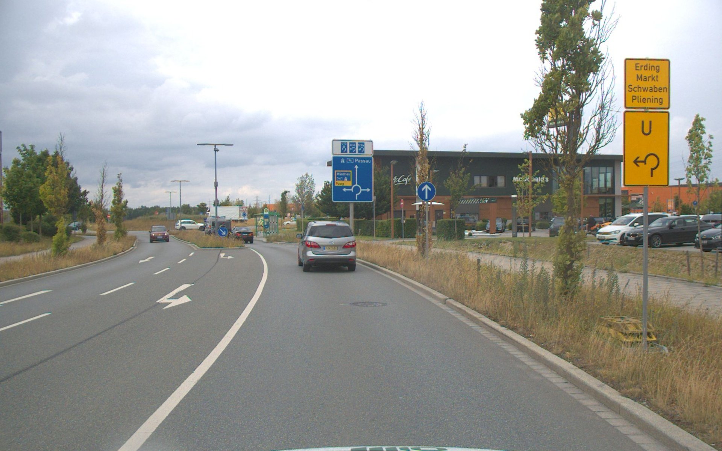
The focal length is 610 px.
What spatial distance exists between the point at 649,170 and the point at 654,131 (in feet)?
1.52

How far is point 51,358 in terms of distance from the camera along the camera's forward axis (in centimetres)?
699

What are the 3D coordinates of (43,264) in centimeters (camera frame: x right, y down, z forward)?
(-1359, 171, 2553)

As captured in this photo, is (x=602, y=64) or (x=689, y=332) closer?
(x=689, y=332)

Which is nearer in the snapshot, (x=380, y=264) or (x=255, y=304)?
(x=255, y=304)

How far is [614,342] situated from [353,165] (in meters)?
29.5

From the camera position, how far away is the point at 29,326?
948 centimetres

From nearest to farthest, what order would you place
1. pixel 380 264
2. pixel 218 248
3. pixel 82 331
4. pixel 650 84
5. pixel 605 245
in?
1. pixel 650 84
2. pixel 82 331
3. pixel 380 264
4. pixel 605 245
5. pixel 218 248

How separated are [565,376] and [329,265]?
13786 mm

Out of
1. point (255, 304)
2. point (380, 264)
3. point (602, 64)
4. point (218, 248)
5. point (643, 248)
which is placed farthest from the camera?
point (218, 248)

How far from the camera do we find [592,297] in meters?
8.85

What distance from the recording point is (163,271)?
2131 centimetres

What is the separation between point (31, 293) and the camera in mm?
15214

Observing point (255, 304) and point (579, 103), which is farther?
point (255, 304)

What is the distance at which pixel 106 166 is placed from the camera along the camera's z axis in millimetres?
38042

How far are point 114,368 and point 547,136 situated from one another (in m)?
6.81

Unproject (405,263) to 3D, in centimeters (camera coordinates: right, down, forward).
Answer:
(118, 121, 1846)

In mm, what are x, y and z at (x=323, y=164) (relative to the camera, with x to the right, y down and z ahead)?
(-2571, -3231, 35579)

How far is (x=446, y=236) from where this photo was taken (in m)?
41.1

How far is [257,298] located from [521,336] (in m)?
6.48

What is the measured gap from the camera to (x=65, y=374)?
622 cm

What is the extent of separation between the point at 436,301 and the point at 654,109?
590cm

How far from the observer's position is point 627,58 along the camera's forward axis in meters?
7.72
